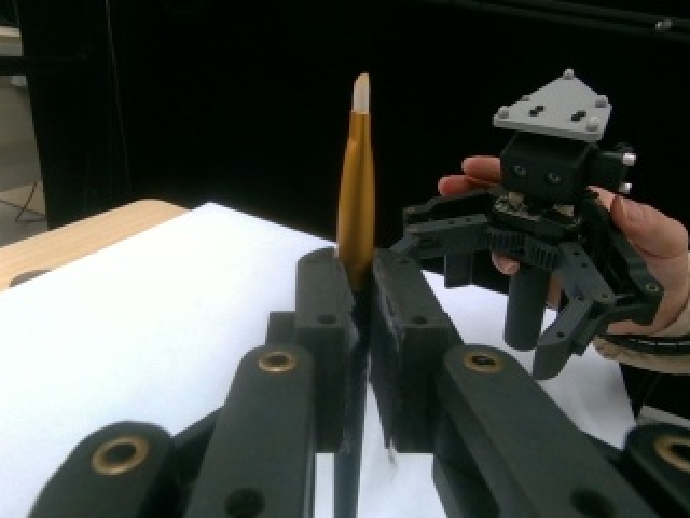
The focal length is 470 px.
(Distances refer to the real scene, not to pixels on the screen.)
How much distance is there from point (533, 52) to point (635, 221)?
0.883m

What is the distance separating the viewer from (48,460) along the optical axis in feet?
0.790

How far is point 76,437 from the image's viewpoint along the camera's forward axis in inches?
10.16

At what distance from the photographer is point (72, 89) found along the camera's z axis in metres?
1.162

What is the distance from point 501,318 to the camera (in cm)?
48.9

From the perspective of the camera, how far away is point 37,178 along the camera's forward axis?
1587 millimetres

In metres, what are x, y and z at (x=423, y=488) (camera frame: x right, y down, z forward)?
(0.046, 0.137, 0.283)

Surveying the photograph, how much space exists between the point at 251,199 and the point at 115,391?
1.112 m

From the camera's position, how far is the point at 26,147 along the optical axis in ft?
4.936

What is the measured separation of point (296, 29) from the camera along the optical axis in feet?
3.787

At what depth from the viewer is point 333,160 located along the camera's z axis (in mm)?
1237

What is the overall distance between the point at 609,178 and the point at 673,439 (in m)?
0.228

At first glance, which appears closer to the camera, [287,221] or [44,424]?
[44,424]

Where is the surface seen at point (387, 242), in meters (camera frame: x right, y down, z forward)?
(0.110, -0.044, 1.276)

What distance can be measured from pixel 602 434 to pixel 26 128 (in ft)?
5.852

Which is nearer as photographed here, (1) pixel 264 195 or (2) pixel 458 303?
(2) pixel 458 303

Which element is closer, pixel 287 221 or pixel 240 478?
pixel 240 478
